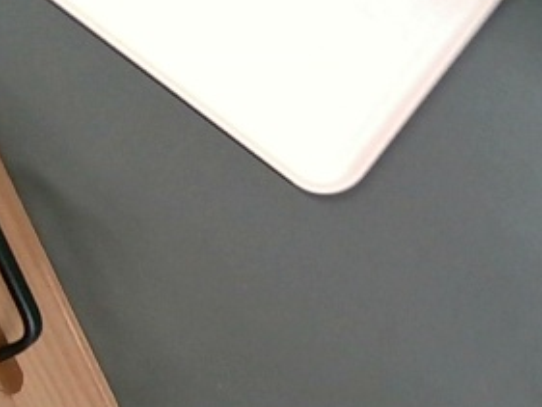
Q: Pixel (x=255, y=6) — depth? [meters]
A: 0.525
Q: Pixel (x=255, y=6) is how far from pixel (x=332, y=213)? [meters]
A: 0.157
Q: If I'm looking through this camera, how far away is pixel (x=161, y=72)? [meters]
A: 0.535
Q: In this picture, how far from the camera is pixel (x=240, y=56)? [meters]
A: 0.530
Q: Distance of pixel (x=444, y=83) from the lens? [meters]
A: 0.524
Q: depth from camera for pixel (x=350, y=201)
[meters]
A: 0.540
Q: What depth would a depth sensor at the camera report for pixel (x=332, y=213)? [meters]
A: 0.542
